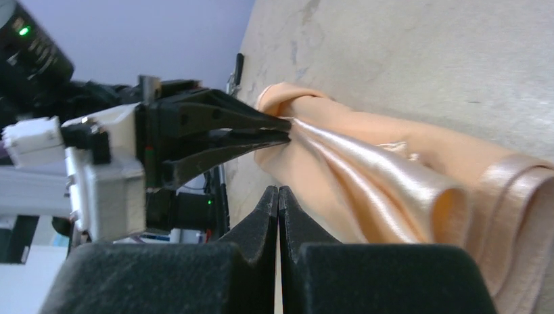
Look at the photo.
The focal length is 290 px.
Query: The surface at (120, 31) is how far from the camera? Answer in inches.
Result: 22.7 inches or so.
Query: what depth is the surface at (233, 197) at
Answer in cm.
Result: 44.5 centimetres.
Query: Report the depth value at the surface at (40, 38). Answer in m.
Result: That's 0.183 metres.
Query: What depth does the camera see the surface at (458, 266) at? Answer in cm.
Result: It's roughly 3.2 centimetres from the lens.
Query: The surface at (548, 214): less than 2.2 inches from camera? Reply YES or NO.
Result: NO
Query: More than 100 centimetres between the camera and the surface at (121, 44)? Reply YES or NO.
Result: NO
